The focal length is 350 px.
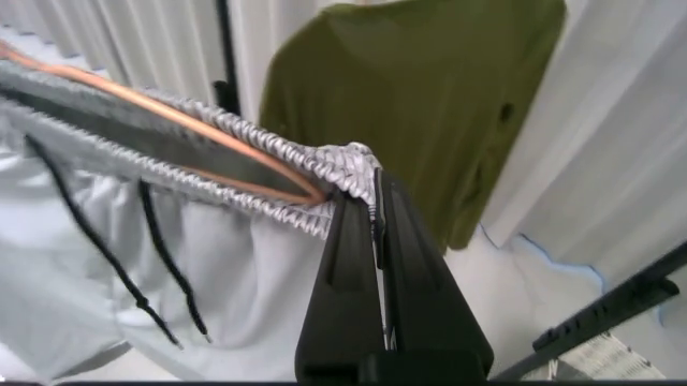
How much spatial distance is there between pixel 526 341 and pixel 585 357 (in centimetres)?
37.9

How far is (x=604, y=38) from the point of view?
80.3 centimetres

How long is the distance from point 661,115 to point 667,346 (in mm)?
868

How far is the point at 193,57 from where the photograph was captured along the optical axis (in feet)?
4.905

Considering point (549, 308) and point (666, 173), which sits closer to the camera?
point (666, 173)

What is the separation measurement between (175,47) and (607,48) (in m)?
1.535

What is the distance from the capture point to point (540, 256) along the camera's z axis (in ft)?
4.366

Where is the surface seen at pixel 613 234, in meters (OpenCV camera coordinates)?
(0.926, 0.145, 1.152)

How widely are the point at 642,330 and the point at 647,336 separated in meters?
0.021

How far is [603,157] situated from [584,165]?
55 mm

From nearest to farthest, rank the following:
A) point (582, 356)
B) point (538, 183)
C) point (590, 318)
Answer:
1. point (590, 318)
2. point (582, 356)
3. point (538, 183)

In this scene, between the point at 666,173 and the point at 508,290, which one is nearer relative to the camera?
the point at 666,173

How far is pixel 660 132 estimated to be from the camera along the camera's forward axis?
2.893ft

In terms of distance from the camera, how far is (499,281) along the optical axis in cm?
125.2

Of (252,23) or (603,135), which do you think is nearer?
(603,135)

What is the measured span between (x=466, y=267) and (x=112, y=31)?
6.018 feet

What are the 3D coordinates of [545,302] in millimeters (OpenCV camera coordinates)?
(731, 396, 1211)

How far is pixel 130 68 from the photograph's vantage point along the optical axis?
66.92 inches

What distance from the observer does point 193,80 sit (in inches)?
62.92

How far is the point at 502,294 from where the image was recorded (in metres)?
1.218

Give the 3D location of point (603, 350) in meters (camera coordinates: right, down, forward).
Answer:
(0.559, 0.337, 0.719)

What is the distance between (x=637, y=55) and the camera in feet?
2.603

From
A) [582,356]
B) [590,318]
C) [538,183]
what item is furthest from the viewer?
[538,183]
